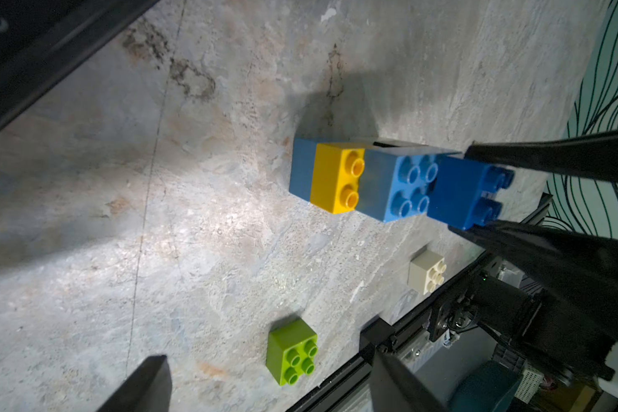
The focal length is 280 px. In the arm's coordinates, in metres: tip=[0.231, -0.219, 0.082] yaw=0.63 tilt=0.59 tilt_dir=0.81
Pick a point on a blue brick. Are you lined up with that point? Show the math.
Blue brick: at (470, 181)
Where the gripper would land: (194, 264)
Error right in the picture ≈ 0.124 m
Error up in the picture ≈ 0.041 m
Picture right, in the arm's axes = (cos(yaw), sin(yaw)) = (cos(0.63), sin(0.63)) = (0.808, 0.589)
Picture up, in the arm's axes = (-sin(yaw), cos(yaw)) = (-0.589, 0.808)
Move = error right × picture right + error up × picture up = 0.124 × (0.808, 0.589) + 0.041 × (-0.589, 0.808) = (0.076, 0.106) m
Goal = tip + move = (0.231, -0.219) + (0.076, 0.106) = (0.307, -0.113) m
Distance to move = √(0.076² + 0.106²) = 0.130 m
Lined up (within 0.02 m)? 0.130 ≥ 0.02, so no
